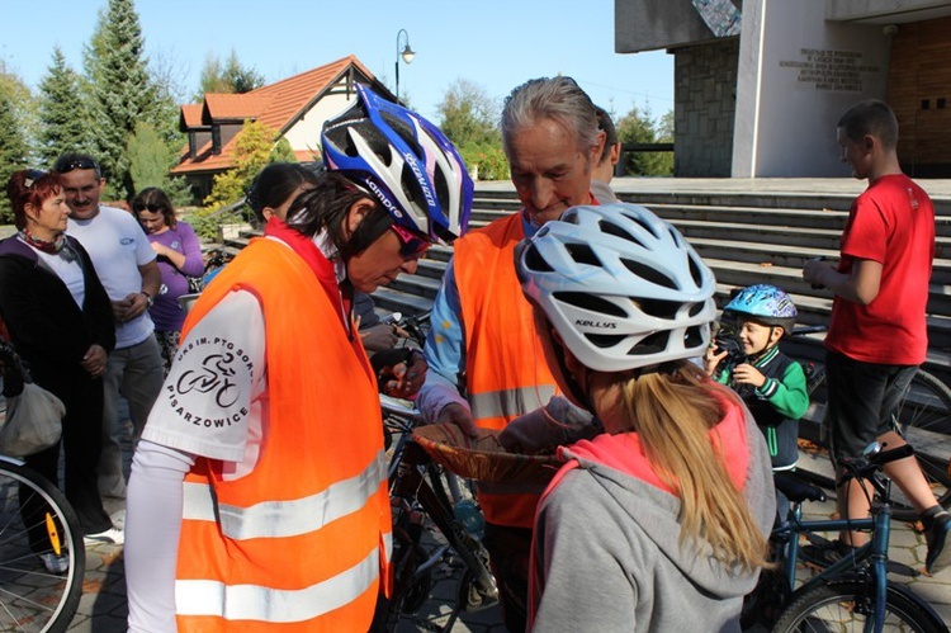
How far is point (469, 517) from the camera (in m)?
3.146
